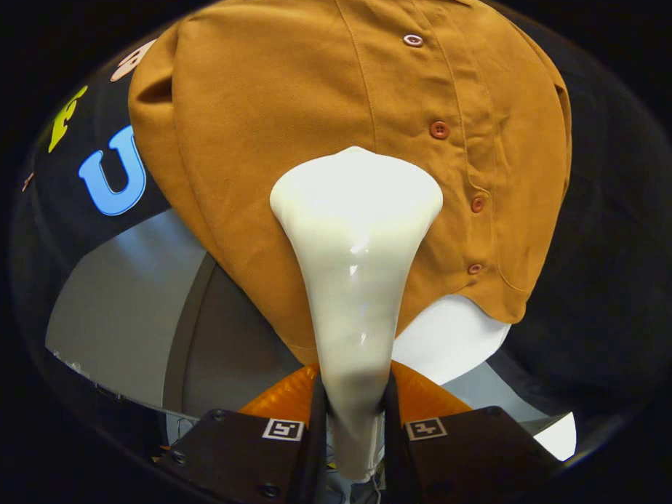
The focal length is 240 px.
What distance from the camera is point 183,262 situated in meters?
0.171

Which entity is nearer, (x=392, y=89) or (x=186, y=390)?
(x=186, y=390)

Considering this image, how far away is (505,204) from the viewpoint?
17.4cm

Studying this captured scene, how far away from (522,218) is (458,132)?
0.393 feet

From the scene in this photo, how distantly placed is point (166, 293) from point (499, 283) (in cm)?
32.6

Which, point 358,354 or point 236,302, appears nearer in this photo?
point 358,354

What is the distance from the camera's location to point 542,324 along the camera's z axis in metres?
0.541

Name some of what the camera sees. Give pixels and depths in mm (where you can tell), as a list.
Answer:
- dark upright strip (185, 332): 122 mm
- white rounded form (450, 340)

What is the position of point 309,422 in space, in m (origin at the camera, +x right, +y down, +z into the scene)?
(-0.013, 0.079, 0.072)

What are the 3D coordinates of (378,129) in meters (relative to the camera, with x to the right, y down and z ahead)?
(0.027, -0.096, 0.141)

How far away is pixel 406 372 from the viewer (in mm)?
113

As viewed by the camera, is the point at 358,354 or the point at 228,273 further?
the point at 228,273

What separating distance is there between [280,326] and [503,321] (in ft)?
0.904

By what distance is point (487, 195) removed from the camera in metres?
0.169

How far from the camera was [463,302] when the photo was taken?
9.84 inches

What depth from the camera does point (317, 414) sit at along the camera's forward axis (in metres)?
0.079

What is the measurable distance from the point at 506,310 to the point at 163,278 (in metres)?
0.382

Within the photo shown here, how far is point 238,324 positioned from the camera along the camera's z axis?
18.2cm
